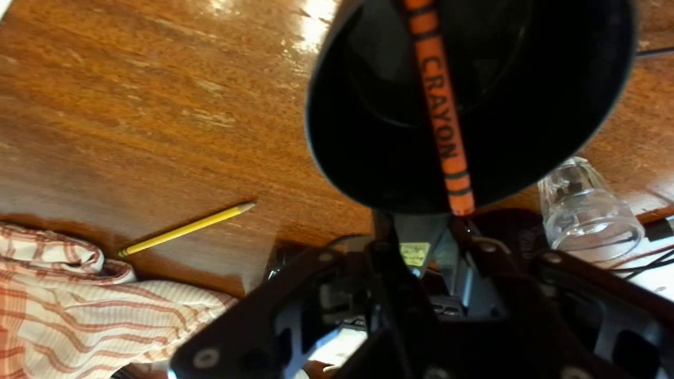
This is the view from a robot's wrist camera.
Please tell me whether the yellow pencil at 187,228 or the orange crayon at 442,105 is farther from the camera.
yellow pencil

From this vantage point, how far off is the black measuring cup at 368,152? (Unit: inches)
5.6

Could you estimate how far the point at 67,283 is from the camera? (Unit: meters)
0.376

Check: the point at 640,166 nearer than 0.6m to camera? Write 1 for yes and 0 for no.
1

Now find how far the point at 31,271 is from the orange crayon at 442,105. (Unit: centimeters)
42.2

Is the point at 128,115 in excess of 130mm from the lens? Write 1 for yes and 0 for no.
1

